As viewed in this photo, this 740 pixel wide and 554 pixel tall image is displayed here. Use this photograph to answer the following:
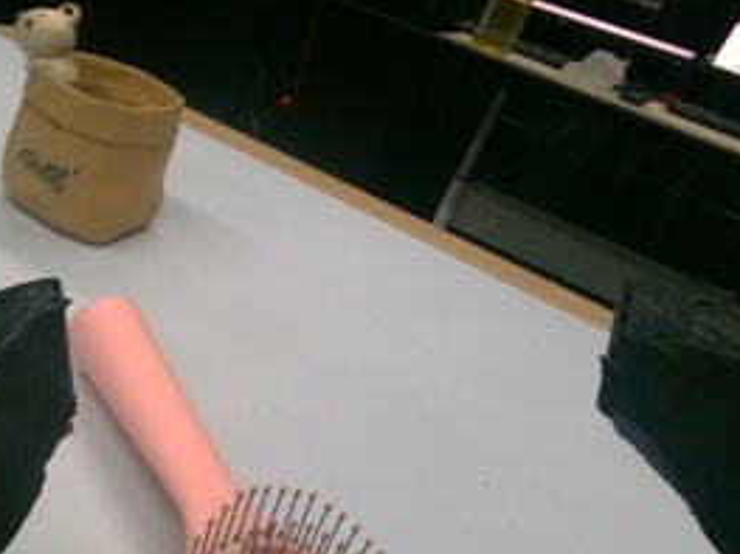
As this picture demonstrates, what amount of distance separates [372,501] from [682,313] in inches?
6.71

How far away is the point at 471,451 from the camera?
0.909 ft

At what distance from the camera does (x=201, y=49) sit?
1710 millimetres

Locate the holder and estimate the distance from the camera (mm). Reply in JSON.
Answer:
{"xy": [88, 150], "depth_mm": 273}

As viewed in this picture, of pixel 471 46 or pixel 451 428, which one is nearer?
pixel 451 428

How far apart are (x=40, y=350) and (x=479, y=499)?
0.213 meters

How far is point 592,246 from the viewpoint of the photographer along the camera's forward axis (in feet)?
5.703

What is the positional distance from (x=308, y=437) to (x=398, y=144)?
1566 millimetres

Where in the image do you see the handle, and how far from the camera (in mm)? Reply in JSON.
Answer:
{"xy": [144, 403], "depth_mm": 193}

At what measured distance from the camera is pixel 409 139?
1.730 metres

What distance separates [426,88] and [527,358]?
4.635ft

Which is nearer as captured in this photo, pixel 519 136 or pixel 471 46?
pixel 471 46

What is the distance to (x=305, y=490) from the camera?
221mm

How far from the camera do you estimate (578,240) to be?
174.2 cm

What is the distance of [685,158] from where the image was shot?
42.47 inches

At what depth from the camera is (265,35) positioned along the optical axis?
171.6cm

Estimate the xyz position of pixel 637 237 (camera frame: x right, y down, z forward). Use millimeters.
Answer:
(688, -105, 1705)

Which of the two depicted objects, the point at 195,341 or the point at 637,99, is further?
the point at 637,99

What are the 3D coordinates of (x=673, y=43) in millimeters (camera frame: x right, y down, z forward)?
(689, -539, 1497)
